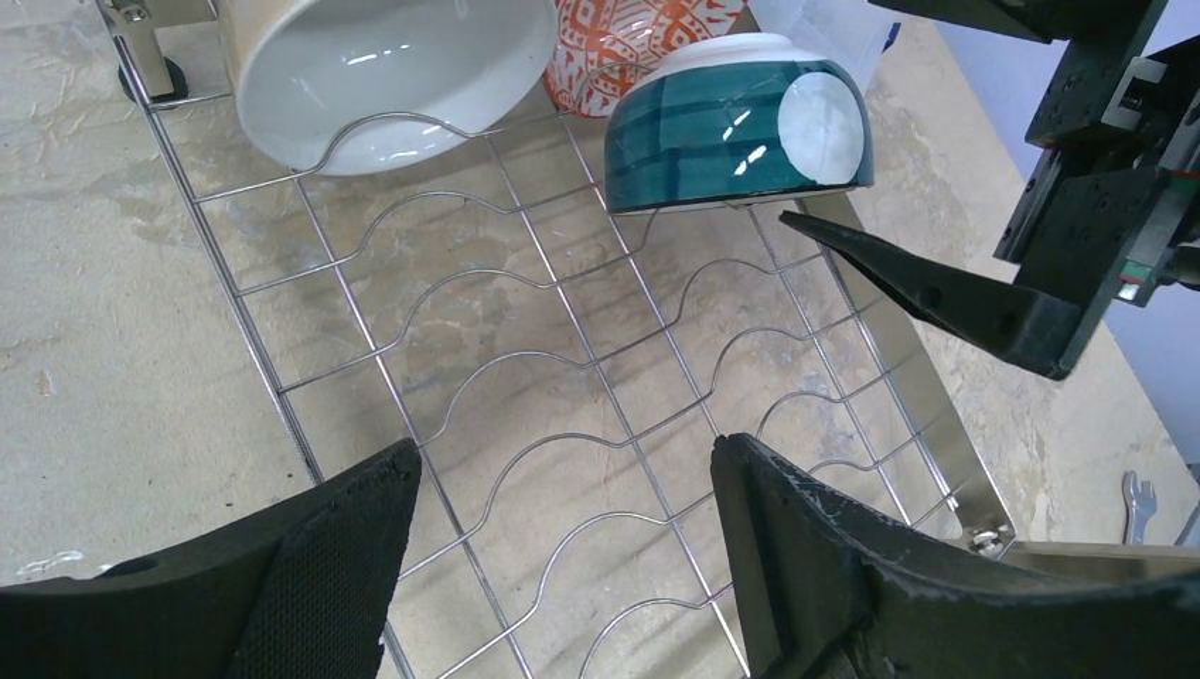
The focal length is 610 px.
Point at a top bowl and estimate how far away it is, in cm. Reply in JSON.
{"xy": [336, 62], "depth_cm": 22.7}
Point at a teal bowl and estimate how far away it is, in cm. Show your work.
Pixel: (739, 128)
Endpoints: (607, 132), (865, 107)
Apparent size = √((865 − 607)² + (132 − 107)²) = 259 px
Real size ≈ 9.8 cm
Depth = focal length × real size ÷ apparent size = 610 × 9.8 ÷ 259 = 23.1 cm
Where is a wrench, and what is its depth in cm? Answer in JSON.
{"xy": [1139, 491], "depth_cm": 49.2}
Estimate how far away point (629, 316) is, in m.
0.334
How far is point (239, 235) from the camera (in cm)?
26.2
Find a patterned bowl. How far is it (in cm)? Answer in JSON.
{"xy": [614, 31], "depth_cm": 31.6}
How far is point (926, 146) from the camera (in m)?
0.494
